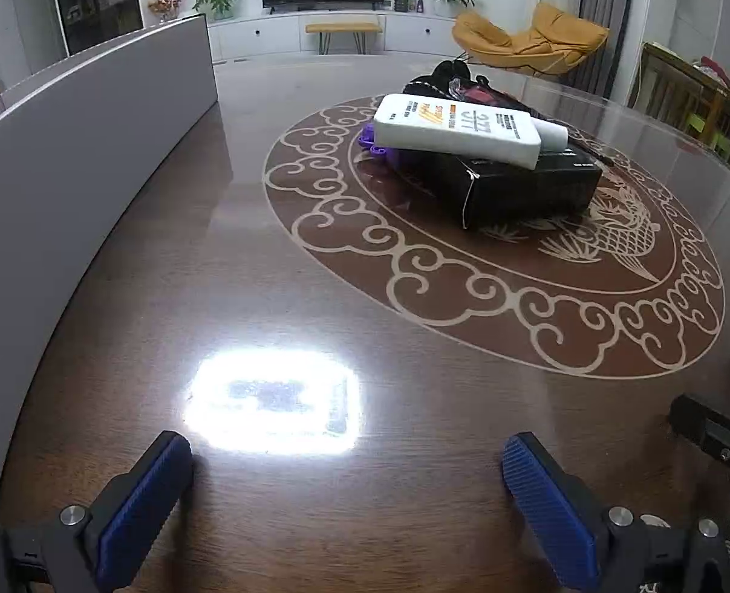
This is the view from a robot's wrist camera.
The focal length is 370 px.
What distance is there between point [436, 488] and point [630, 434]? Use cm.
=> 8.7 cm.
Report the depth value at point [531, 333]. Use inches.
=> 5.8 in.
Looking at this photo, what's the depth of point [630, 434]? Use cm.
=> 11.4 cm.
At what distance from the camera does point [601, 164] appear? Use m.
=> 0.270 m.
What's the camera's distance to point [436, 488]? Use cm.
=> 10.6 cm.
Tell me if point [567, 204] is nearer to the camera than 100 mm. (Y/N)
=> N.
